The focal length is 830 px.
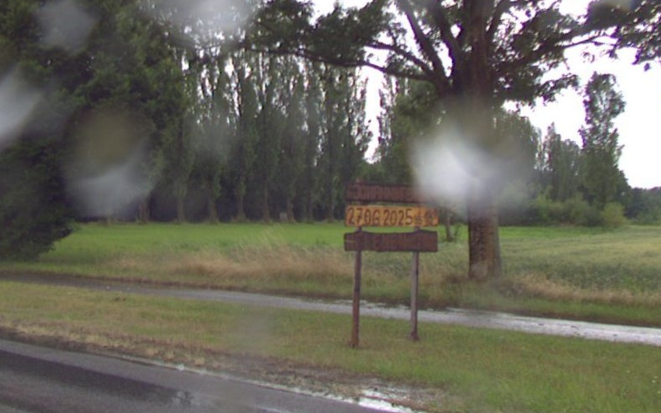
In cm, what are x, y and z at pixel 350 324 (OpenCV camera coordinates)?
(22, 147, 1100)

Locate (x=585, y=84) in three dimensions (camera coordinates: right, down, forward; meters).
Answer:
(5.00, -2.40, 17.96)

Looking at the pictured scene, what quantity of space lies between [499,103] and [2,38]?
1136 cm

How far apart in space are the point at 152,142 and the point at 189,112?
6.82 ft

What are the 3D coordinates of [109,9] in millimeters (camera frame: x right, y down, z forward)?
(-5447, -4732, 19898)

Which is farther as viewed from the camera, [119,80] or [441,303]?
[119,80]

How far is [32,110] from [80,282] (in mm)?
4215

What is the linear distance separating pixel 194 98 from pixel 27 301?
1098 centimetres

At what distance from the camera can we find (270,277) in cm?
1755

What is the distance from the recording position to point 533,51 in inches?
621

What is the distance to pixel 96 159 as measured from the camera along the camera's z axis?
1985 centimetres

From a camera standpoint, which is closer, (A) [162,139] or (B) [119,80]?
(B) [119,80]

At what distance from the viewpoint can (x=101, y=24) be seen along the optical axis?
20293mm

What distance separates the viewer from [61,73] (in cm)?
2044

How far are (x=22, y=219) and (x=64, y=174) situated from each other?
2.46 m

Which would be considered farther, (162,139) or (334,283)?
(162,139)

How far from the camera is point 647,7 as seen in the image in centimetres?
1378

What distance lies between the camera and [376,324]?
1090 centimetres

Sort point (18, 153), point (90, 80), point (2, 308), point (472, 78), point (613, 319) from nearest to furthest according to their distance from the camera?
point (2, 308) → point (613, 319) → point (472, 78) → point (18, 153) → point (90, 80)

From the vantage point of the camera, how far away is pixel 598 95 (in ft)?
59.1

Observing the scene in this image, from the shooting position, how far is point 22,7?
1821cm

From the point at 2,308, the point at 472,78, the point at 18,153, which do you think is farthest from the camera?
the point at 18,153

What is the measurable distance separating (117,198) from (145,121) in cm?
210
